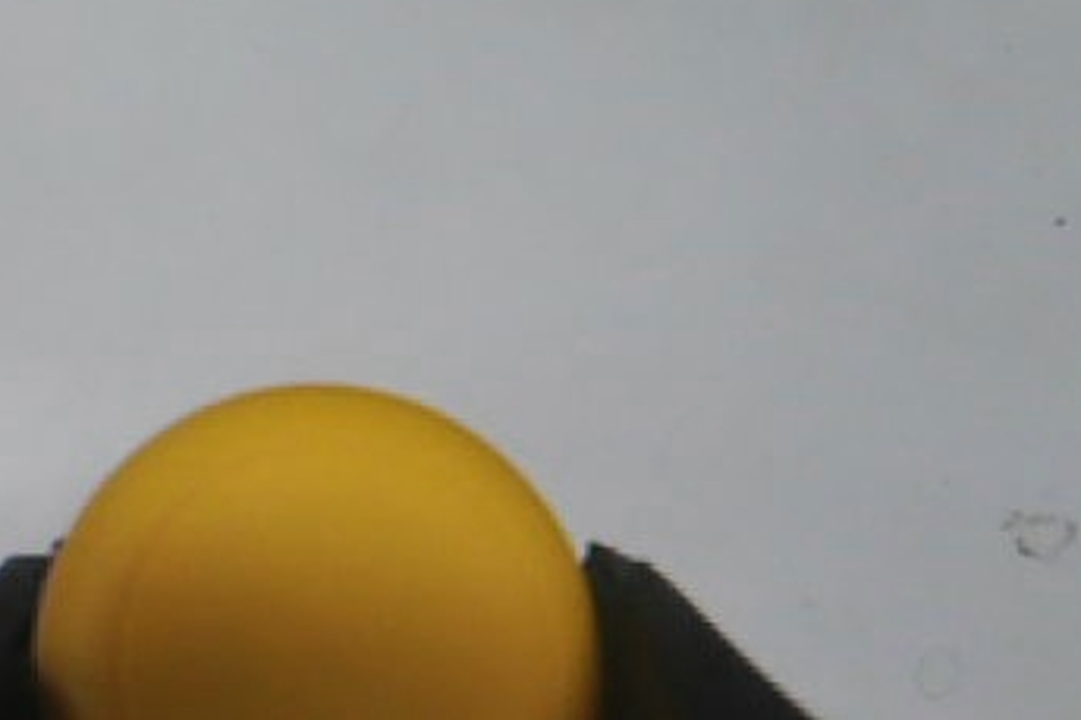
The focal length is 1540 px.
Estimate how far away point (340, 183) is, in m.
0.202
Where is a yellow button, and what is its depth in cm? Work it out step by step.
Location: (325, 649)
Endpoints: (45, 690), (595, 690)
Size in pixels = 595 − 45 = 550 px
Actual size ≈ 3.7 cm
Depth = focal length × actual size / size in pixels = 1540 × 3.7 / 550 = 10.4 cm
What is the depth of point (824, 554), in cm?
19.3
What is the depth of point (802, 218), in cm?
20.8
